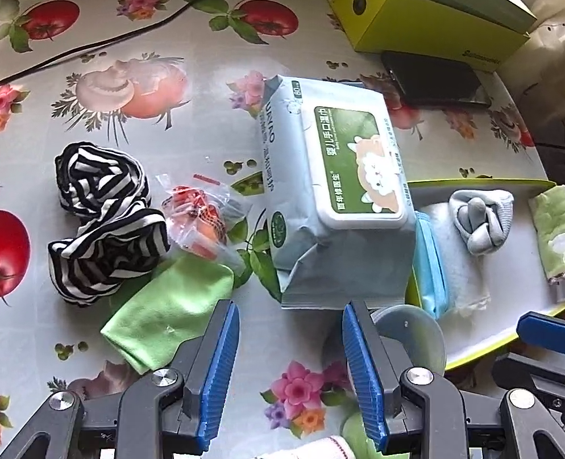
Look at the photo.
Question: depth from camera for the spot at (64, 7)
(Unit: inches) A rough figure will do.
Answer: 11 in

Question: Estimate the camera's range to the spot at (371, 371). (Unit: inches) A rough figure will do.
Answer: 3 in

Question: Along the viewing direction, how far away is the spot at (64, 273), in inches? A rough figure will do.
Answer: 7 in

Question: depth of the spot at (109, 103)
(Unit: inches) A rough figure will do.
Answer: 10 in

Question: Tell me which of the spot at (358, 288) and the spot at (408, 52) sits nearer to the lens.
Answer: The spot at (358, 288)

Question: The spot at (64, 273) is how far from the spot at (358, 288), in inches? A rough figure will do.
Answer: 8 in

Question: Based on this photo, what's the distance between the spot at (408, 52) and the spot at (371, 371), in inches? A rough figure will do.
Answer: 16 in

Question: Please give distance of the spot at (109, 103) from the spot at (64, 7). (Unit: inches) A rough figure will do.
Answer: 7 in

